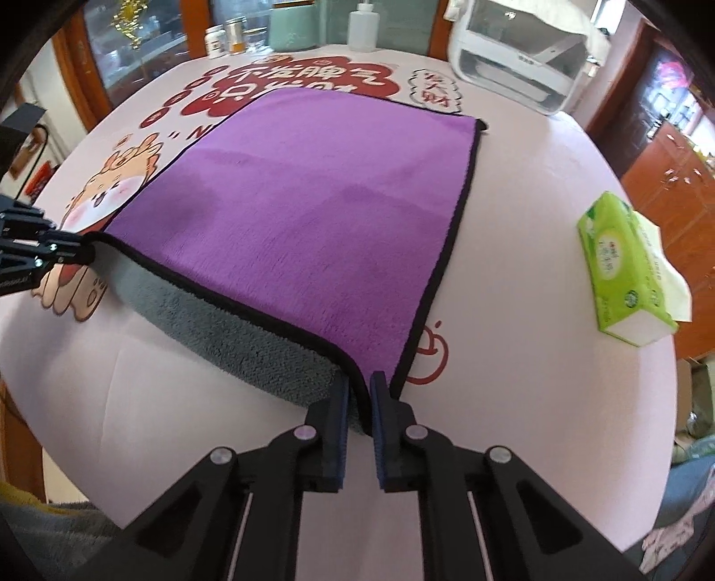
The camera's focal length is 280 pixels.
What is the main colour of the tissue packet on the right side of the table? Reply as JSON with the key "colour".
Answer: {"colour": "green"}
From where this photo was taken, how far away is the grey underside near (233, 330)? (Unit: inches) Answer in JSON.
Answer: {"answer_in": 5.4}
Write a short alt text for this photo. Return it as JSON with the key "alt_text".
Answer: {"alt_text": "Two black grippers hold the near edge of a cloth with black edging, folding it up on a table with a cartoon-printed cover."}
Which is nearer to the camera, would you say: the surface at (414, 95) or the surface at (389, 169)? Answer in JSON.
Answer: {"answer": "surface at (389, 169)"}
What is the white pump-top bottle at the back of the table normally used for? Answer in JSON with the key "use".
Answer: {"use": "dispensing a liquid, such as soap or lotion"}
